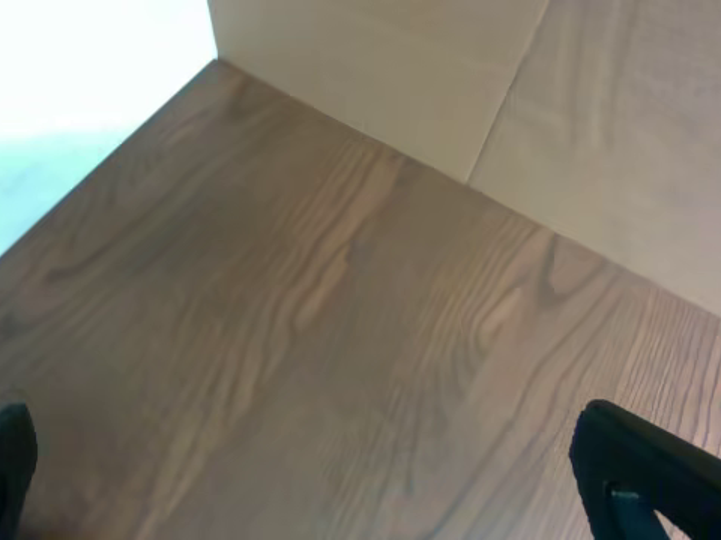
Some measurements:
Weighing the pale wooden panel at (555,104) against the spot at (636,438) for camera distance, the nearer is the spot at (636,438).
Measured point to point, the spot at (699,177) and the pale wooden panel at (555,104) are 140mm apart.
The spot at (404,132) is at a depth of 616mm.
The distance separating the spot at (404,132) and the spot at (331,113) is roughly 113mm.
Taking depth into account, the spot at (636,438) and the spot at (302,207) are 542mm apart.
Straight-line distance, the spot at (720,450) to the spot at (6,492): 627mm.
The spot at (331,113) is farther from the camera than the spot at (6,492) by 578mm.
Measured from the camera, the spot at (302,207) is 604mm away.
